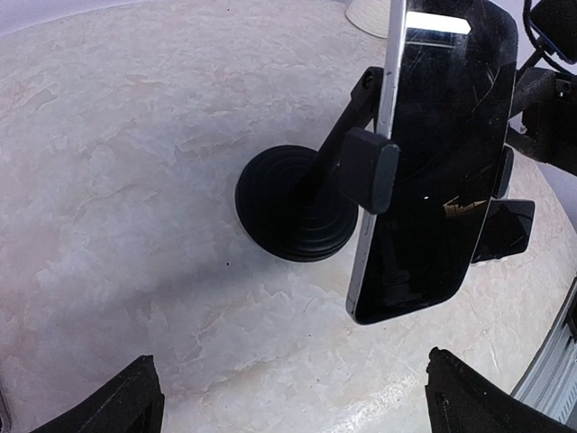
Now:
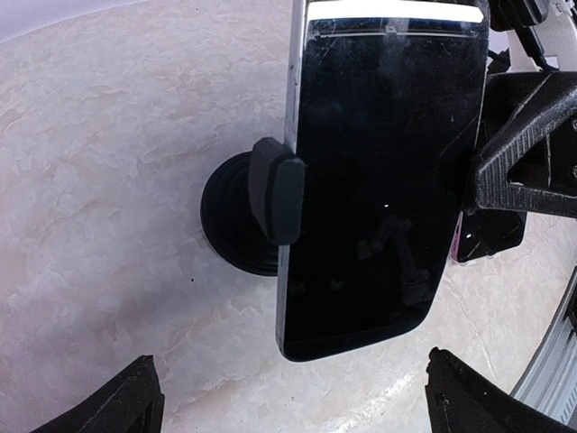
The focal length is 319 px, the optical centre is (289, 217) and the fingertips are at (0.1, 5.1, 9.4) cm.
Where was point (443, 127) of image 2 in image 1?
[483, 128]
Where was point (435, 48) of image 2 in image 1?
[482, 66]
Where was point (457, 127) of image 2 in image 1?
[493, 128]
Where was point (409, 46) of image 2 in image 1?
[466, 64]
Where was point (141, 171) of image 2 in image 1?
[178, 159]
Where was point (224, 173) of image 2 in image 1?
[258, 165]
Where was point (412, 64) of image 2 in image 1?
[467, 78]
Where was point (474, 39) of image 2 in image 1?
[506, 60]
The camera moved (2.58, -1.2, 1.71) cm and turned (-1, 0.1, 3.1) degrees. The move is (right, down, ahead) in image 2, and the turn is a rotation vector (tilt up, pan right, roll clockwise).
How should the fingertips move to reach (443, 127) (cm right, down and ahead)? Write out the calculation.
Match in image 1: (483, 128)
Lens distortion: too large to triangulate
Depth by eye: about 9.1 cm
Right of the camera: about 4.9 cm
Down from the camera: about -2.9 cm
Offset = (right, down, depth) - fingertips = (4.9, -2.9, 9.1) - (0.1, 5.1, 9.4) = (4.8, -8.0, -0.3) cm
Between the fingers? no
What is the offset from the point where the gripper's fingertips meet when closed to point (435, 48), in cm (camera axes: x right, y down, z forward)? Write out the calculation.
Match in image 1: (482, 66)
Lens distortion: too large to triangulate
Depth by eye: about 8.1 cm
Right of the camera: about 4.5 cm
Down from the camera: about -5.2 cm
Offset = (right, down, depth) - fingertips = (4.5, -5.2, 8.1) - (0.1, 5.1, 9.4) = (4.4, -10.3, -1.3) cm
Between the fingers? no
